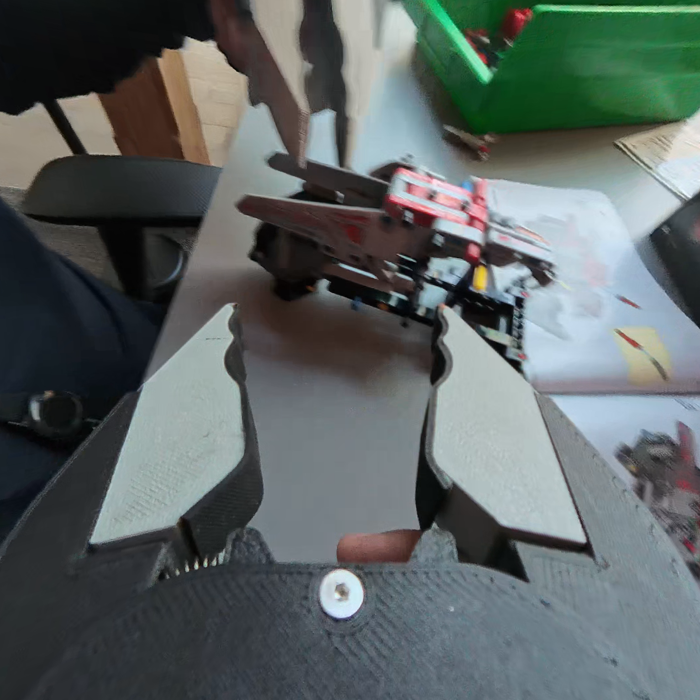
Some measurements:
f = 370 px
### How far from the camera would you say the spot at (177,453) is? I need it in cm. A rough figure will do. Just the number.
7

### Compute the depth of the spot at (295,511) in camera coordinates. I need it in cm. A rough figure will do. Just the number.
19

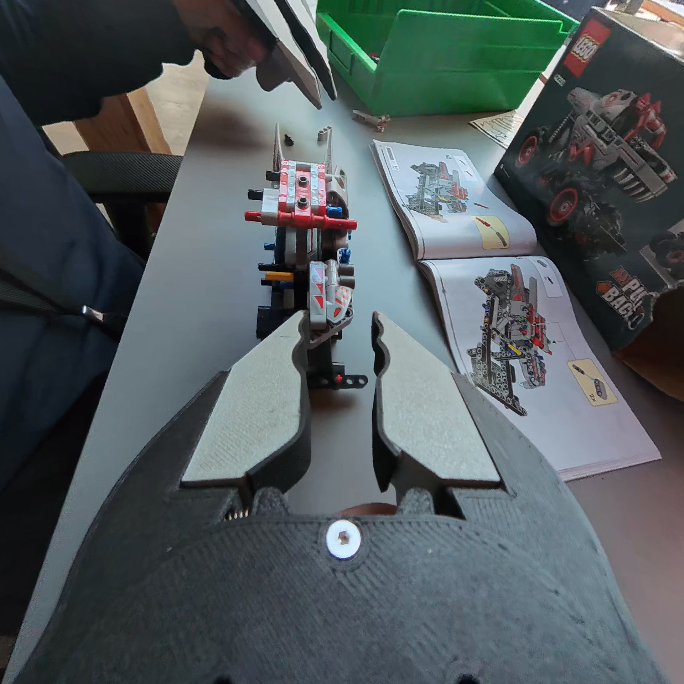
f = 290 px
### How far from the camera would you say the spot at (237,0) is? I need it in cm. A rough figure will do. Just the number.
25

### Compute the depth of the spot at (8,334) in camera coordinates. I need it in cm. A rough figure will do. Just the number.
19

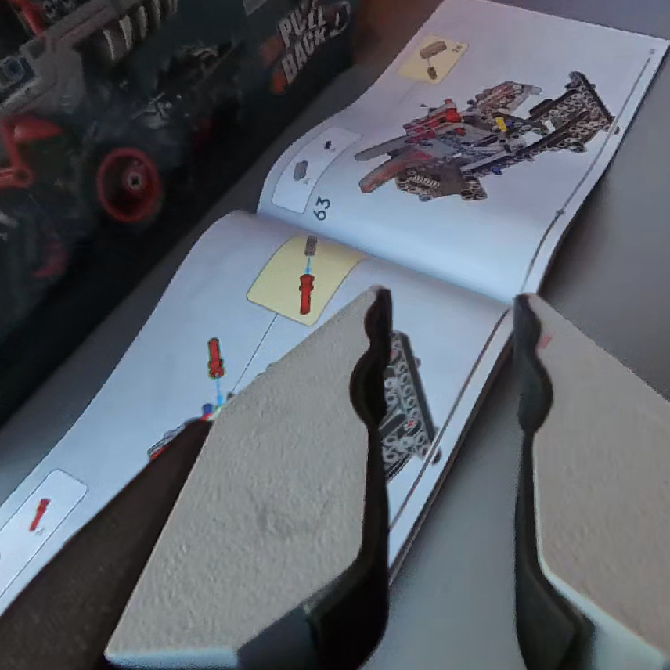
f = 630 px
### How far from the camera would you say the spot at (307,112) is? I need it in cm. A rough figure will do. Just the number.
32

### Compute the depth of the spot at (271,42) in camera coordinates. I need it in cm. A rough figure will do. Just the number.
29

